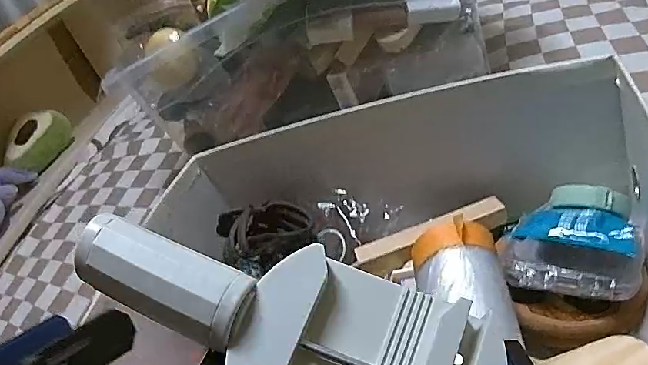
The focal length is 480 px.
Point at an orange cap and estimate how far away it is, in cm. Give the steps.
Position in the image: (455, 230)
Endpoints: (412, 248), (488, 229)
Span in pixels = √((488 − 412)² + (248 − 229)²) = 78 px
True span ≈ 3.7 cm
Distance from the camera = focal length × true span ÷ span in pixels = 480 × 3.7 ÷ 78 = 22.8 cm
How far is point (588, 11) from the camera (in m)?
0.50
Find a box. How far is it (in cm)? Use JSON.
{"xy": [378, 22], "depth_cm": 37.7}
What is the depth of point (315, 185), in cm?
33.6
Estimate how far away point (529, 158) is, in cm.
28.0
